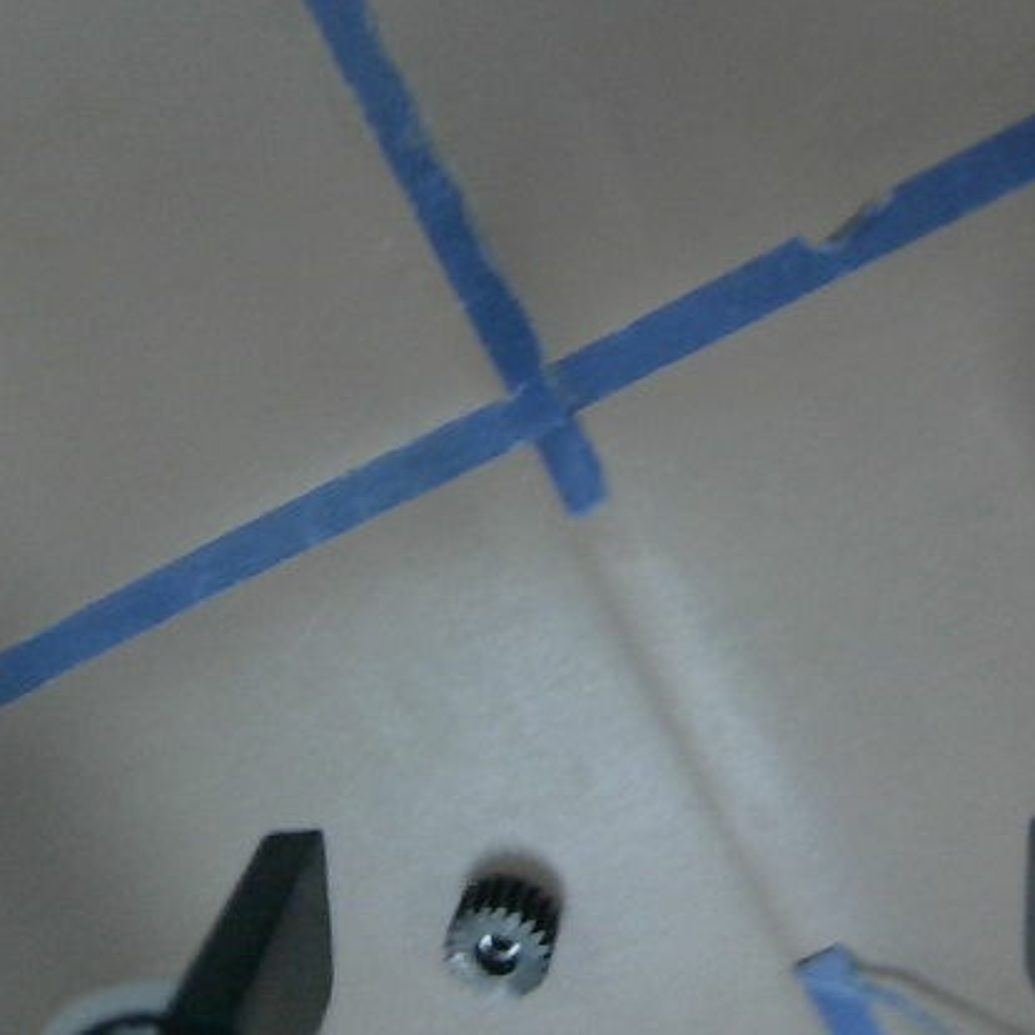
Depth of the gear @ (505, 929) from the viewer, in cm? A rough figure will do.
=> 23 cm.
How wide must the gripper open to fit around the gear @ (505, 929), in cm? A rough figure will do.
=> 2 cm.
